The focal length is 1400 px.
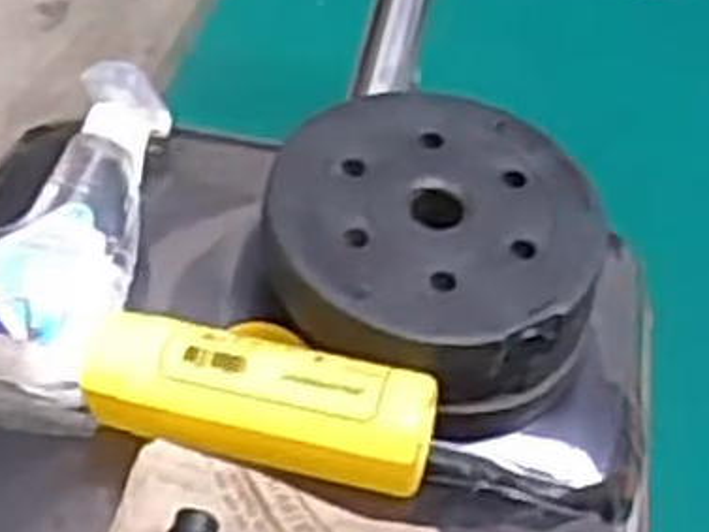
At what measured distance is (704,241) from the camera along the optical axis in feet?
6.85

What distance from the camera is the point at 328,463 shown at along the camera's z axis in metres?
0.72

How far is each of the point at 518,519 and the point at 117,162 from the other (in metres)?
0.32

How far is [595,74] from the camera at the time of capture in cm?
201.4

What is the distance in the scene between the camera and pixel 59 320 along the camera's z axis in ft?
2.54

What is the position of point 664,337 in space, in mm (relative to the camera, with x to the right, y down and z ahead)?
(467, 108, 2118)

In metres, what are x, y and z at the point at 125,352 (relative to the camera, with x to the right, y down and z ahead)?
(-0.118, 0.044, 0.718)

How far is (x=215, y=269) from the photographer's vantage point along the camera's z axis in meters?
1.00

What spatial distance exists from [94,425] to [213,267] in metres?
0.25

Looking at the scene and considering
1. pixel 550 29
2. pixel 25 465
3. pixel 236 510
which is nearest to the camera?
pixel 236 510

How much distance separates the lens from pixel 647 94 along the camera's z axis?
204.7cm

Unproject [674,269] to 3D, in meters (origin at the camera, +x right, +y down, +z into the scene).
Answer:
(0.477, 0.005, 2.097)

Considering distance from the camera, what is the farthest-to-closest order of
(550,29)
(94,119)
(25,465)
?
(550,29)
(94,119)
(25,465)

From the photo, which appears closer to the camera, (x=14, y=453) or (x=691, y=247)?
(x=14, y=453)

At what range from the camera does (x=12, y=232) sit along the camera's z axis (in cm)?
80.5

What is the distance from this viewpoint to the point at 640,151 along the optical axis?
6.819ft

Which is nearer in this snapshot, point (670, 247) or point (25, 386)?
point (25, 386)

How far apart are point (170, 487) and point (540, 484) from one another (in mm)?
216

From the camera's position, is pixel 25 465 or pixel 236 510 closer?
pixel 236 510

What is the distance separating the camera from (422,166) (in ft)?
2.59

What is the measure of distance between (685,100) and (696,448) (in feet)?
1.72

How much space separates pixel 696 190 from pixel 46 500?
1517 millimetres

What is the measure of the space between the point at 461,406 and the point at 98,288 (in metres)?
0.22
